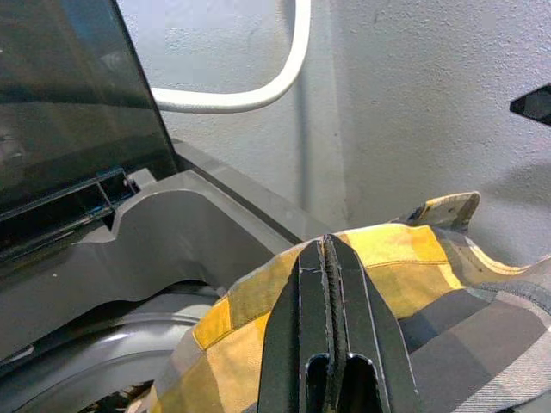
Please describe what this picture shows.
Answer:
A black gripper is positioned at a yellow, grey and white checked garment or cloth beside the opening of what appears to be a grey top-loading washing machine, with a white hose against a pale wall behind it.
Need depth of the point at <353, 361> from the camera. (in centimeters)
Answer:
Around 6.9 cm
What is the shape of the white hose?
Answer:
Curved, like a bend
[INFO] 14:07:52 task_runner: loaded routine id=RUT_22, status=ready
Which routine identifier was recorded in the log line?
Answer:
The recorded routine identifier is RUT_22.
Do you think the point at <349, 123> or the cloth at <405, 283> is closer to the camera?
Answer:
The cloth at <405, 283>
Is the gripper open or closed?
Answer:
The gripper appears to be closed.
